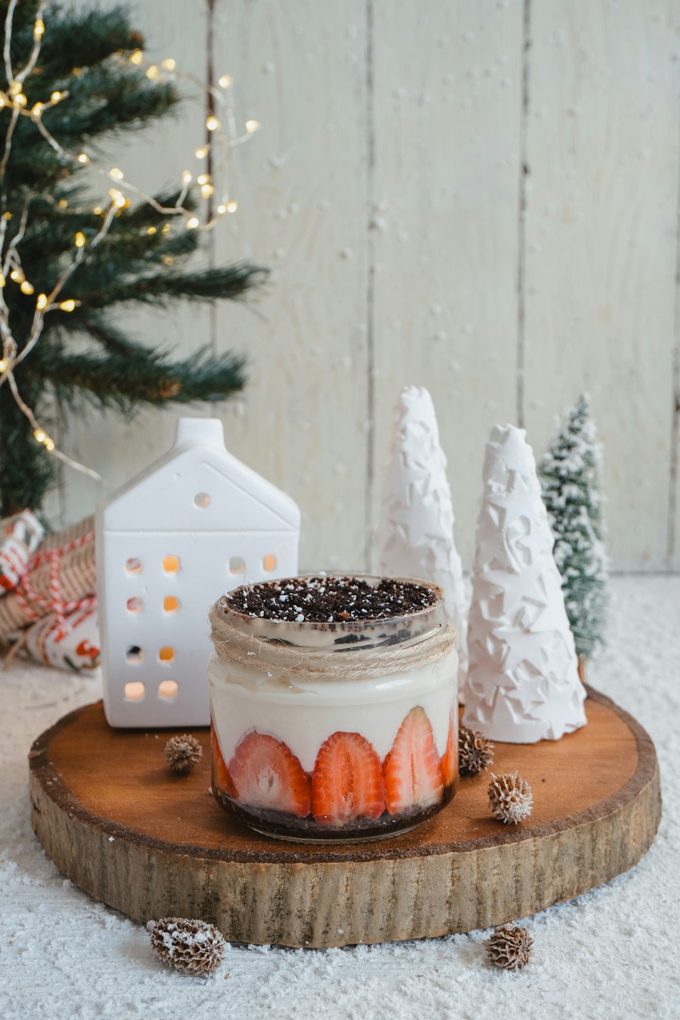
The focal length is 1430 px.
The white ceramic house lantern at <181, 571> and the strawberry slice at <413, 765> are 6 inches apart.
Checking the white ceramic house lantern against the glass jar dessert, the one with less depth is the glass jar dessert.
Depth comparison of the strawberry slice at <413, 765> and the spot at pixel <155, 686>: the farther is the spot at pixel <155, 686>.
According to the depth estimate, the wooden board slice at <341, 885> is 19 inches from the camera.
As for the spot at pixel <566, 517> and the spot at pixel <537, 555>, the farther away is the spot at pixel <566, 517>.
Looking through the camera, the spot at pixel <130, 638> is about 24 inches away.
